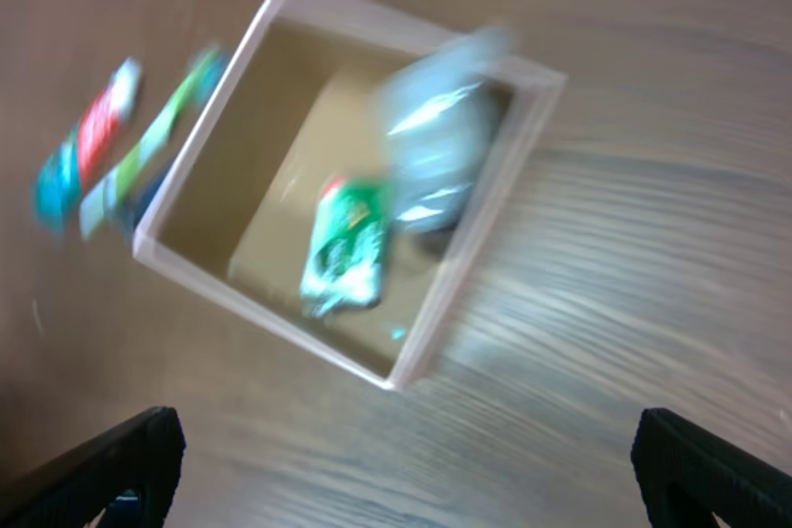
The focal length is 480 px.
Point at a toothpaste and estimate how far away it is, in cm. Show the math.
Location: (68, 173)
Edges: (39, 216), (140, 73)
Size in pixels = √((140 - 39)² + (216 - 73)²) = 175 px
Physical size ≈ 16.3 cm
Depth = focal length · physical size / size in pixels = 480 · 16.3 / 175 = 44.7 cm
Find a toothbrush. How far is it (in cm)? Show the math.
Location: (103, 198)
Edges: (81, 228), (220, 54)
Size in pixels = √((220 - 81)² + (228 - 54)²) = 223 px
Physical size ≈ 20.3 cm
Depth = focal length · physical size / size in pixels = 480 · 20.3 / 223 = 43.7 cm
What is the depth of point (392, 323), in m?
0.352
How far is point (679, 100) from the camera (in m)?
0.340
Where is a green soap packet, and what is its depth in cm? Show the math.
Location: (341, 283)
Edges: (339, 306), (353, 179)
Size in pixels = √((353 - 339)² + (306 - 179)²) = 128 px
Physical size ≈ 9.4 cm
Depth = focal length · physical size / size in pixels = 480 · 9.4 / 128 = 35.2 cm
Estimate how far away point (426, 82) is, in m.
0.199
